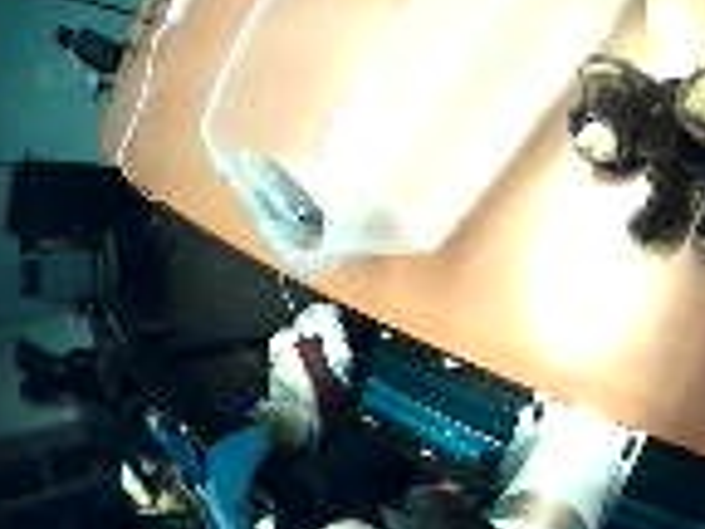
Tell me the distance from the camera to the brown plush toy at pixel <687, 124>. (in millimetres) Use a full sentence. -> From where the picture was taken, the brown plush toy at pixel <687, 124> is about 144mm away.
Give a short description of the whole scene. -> A tilted, blurry view shows a brightly lit tan tabletop with a dark, plush-looking object at the right and a pale, shiny, see-through-looking item near the middle. Below and to the left of the table is a dark, cluttered area with white, blue and black items that are hard to make out.
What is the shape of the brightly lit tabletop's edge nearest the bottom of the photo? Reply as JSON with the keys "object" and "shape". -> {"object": "tabletop edge", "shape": "gently curved"}
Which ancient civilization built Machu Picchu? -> Machu Picchu was built by the Inca.
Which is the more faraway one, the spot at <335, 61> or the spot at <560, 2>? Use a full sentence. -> Measured from the camera, the farther of the spot at <335, 61> and the spot at <560, 2> is the spot at <335, 61>.
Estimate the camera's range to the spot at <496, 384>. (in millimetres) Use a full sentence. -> Relative to the camera, the spot at <496, 384> sits at a depth of 400mm.
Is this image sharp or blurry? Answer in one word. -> Blurry
